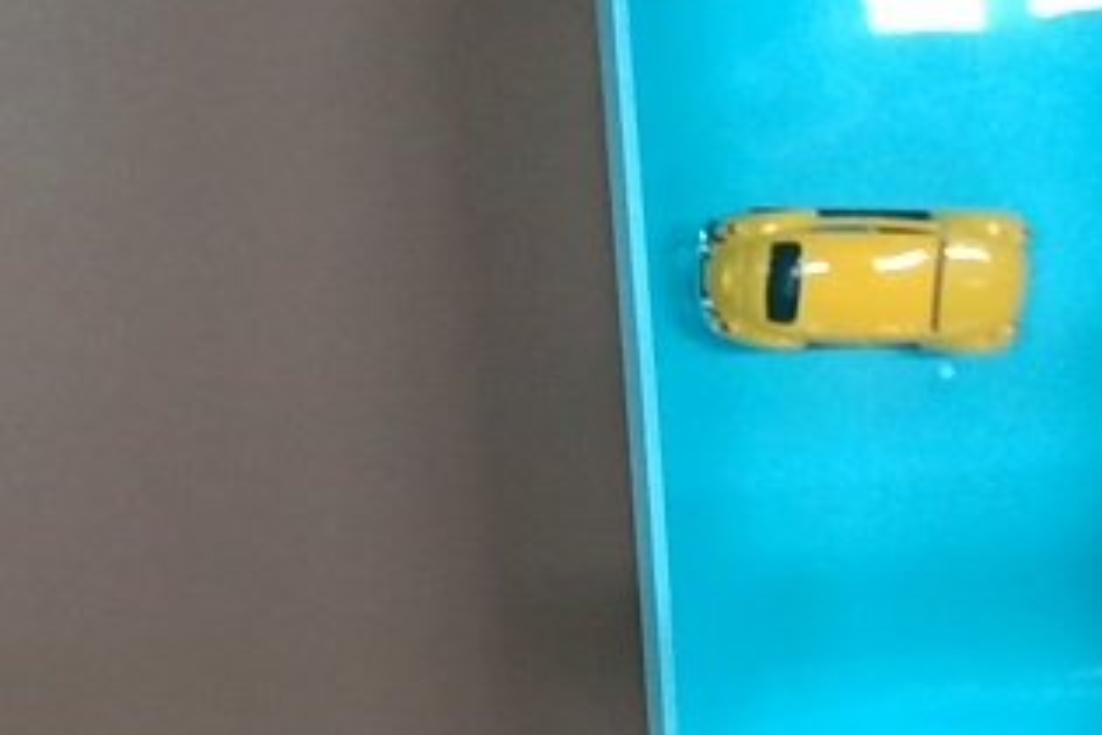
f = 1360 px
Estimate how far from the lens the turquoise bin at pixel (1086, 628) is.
49.8 cm
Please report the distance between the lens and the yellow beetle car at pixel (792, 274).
43.7 cm
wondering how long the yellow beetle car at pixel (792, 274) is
10.4 cm
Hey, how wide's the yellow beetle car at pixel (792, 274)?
4.3 cm
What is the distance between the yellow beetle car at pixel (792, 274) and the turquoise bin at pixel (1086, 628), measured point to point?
18.5 cm
